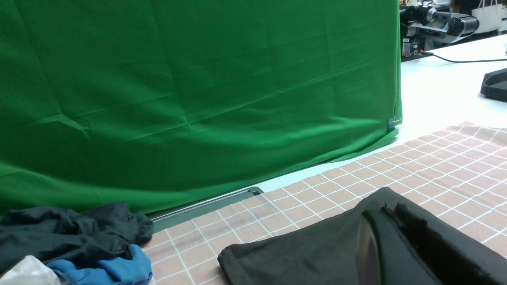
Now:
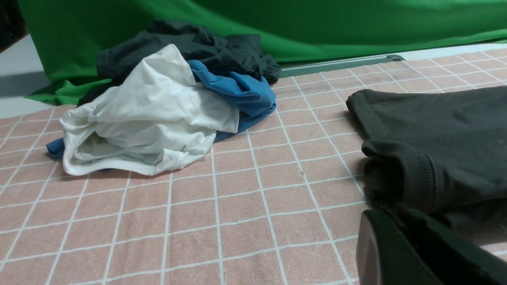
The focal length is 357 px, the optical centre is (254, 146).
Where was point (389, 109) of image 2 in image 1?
[255, 260]
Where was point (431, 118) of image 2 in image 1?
[290, 263]
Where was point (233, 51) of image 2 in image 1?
[99, 237]
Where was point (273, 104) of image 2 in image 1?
[149, 274]
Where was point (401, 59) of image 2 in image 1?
[260, 192]
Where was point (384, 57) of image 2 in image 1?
[245, 191]
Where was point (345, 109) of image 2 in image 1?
[218, 264]
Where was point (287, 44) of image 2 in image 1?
[157, 196]
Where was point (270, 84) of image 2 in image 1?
[144, 245]
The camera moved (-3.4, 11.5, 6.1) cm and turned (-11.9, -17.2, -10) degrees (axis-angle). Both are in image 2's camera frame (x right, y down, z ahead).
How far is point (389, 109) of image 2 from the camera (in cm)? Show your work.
Match in image 1: (255, 260)
Lens distortion: small
Without the rotation = (255, 260) rotated by (11.9, 17.2, 10) degrees = (349, 193)
Shift in y = 193 − 109 = 84 px
Pixels from centre = 193 − 146 = 47 px
Depth = (focal length × move down − pixels from centre × move ahead) ÷ shift = (357 × 11.5 − 47 × 6.1) ÷ 84 = (4105.5 − 286.7) ÷ 84 = 3818.8 ÷ 84 = 45.5 cm
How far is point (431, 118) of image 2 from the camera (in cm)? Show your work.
Match in image 1: (290, 263)
Lens distortion: small
Without the rotation = (290, 263) rotated by (11.9, 17.2, 10) degrees = (385, 204)
Shift in y = 204 − 118 = 86 px
Pixels from centre = 204 − 146 = 58 px
Depth = (focal length × move down − pixels from centre × move ahead) ÷ shift = (357 × 11.5 − 58 × 6.1) ÷ 86 = (4105.5 − 353.8) ÷ 86 = 3751.7 ÷ 86 = 43.6 cm
